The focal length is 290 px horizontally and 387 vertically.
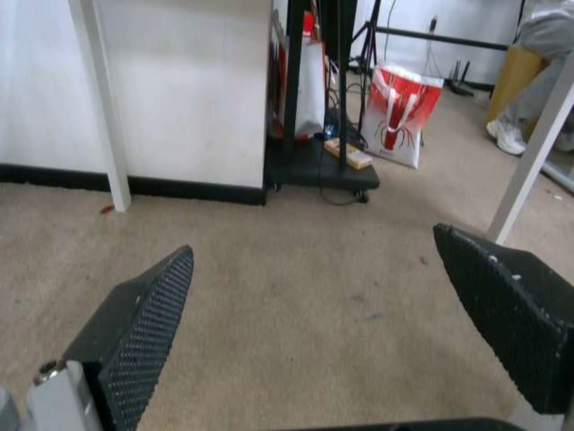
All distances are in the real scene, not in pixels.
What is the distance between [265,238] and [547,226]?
3.509 ft

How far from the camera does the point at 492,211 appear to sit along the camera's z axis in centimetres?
114.0

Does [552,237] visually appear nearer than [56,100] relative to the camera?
No

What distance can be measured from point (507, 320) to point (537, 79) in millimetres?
1961

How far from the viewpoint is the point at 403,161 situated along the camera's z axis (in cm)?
132.9

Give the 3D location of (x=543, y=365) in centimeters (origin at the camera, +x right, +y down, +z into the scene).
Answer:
(6.0, 2.5, 6.8)

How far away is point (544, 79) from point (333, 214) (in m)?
1.35

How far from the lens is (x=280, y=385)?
55.2cm

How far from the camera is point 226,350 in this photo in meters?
0.59

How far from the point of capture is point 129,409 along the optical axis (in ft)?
0.24

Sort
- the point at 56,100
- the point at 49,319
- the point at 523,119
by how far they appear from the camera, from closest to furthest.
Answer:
the point at 49,319, the point at 56,100, the point at 523,119

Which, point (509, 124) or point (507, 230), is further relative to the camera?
point (509, 124)

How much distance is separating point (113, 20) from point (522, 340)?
36.74 inches

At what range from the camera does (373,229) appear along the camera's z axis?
94.8 cm

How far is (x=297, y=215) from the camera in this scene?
95.9 centimetres

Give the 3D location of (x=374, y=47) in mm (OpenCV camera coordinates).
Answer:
(458, -691, 1535)

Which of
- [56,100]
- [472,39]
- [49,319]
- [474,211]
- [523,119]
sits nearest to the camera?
[49,319]

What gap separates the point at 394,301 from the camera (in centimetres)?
73.6

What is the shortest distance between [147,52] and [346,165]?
2.277 ft

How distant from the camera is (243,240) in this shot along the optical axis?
83.7 cm

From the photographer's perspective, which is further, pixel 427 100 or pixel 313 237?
pixel 427 100

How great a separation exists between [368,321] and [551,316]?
2.132 ft

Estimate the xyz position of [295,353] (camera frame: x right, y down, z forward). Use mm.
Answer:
(15, 206, 604)
